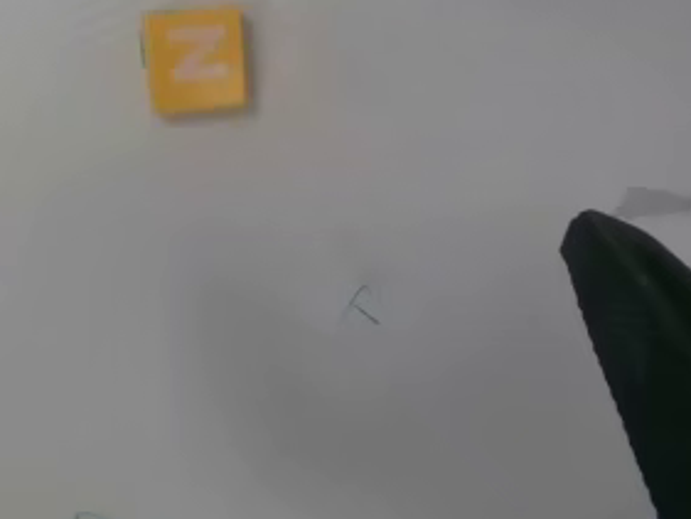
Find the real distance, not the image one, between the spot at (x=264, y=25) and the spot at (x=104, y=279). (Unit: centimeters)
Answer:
The distance is about 9.8 centimeters.
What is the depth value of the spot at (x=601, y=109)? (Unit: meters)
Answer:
About 0.288 meters from the camera.
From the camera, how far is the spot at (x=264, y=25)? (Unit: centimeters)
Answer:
Around 25.5 centimeters.
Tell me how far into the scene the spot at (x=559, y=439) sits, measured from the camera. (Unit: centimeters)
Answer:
Estimated at 31.4 centimeters.
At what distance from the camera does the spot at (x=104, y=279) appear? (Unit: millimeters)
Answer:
It's roughly 259 millimeters from the lens.
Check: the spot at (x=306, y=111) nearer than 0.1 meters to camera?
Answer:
no
